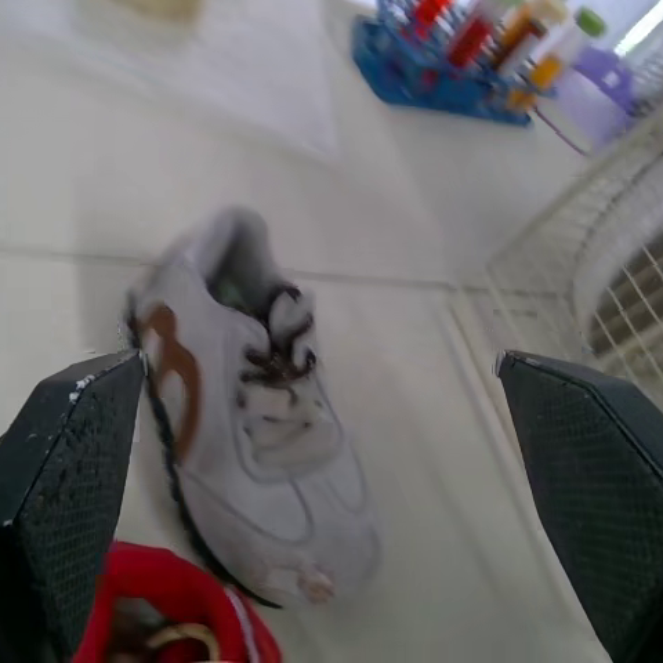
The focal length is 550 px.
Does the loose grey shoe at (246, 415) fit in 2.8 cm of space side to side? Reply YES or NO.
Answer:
NO.
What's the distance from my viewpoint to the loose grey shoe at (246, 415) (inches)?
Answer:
About 7.9 in.
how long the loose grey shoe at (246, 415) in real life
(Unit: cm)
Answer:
About 15.3 cm.
